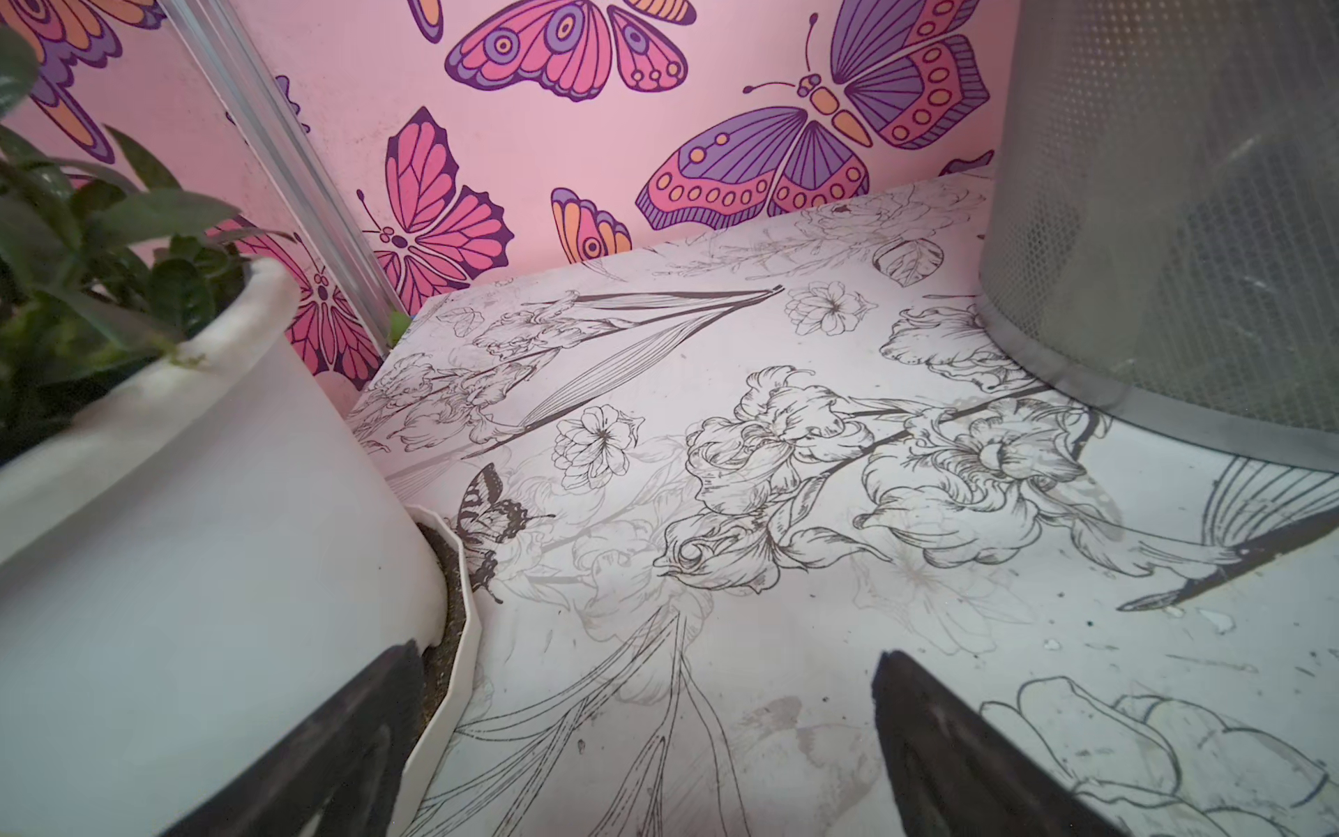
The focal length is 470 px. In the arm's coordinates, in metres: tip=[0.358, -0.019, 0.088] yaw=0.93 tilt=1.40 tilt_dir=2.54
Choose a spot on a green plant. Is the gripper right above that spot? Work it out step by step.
Green plant: at (95, 312)
Spot straight below the gripper: (705, 808)
Gap right in the picture ≈ -0.085 m
Gap up in the picture ≈ 0.032 m
Picture right, in the arm's axes = (cos(yaw), sin(yaw)) = (cos(0.93), sin(0.93)) = (0.598, 0.802)
Picture up, in the arm's axes = (-sin(yaw), cos(yaw)) = (-0.802, 0.598)
Move = gap right × picture right + gap up × picture up = -0.085 × (0.598, 0.802) + 0.032 × (-0.802, 0.598) = (-0.076, -0.049) m
New position = tip + move = (0.358, -0.019) + (-0.076, -0.049) = (0.282, -0.068) m
Length of the move = √((-0.076)² + (-0.049)²) = 0.090 m
Lined up (within 0.02 m)? 0.090 ≥ 0.02, so no
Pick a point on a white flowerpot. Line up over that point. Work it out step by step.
White flowerpot: at (216, 556)
Spot straight below the gripper: (705, 808)
Gap right in the picture ≈ -0.102 m
Gap up in the picture ≈ 0.025 m
Picture right, in the arm's axes = (cos(yaw), sin(yaw)) = (cos(0.93), sin(0.93)) = (0.598, 0.802)
Picture up, in the arm's axes = (-sin(yaw), cos(yaw)) = (-0.802, 0.598)
Move = gap right × picture right + gap up × picture up = -0.102 × (0.598, 0.802) + 0.025 × (-0.802, 0.598) = (-0.081, -0.067) m
New position = tip + move = (0.358, -0.019) + (-0.081, -0.067) = (0.277, -0.086) m
Length of the move = √((-0.081)² + (-0.067)²) = 0.105 m
Lined up before the move (within 0.02 m)? 0.105 ≥ 0.02, so no
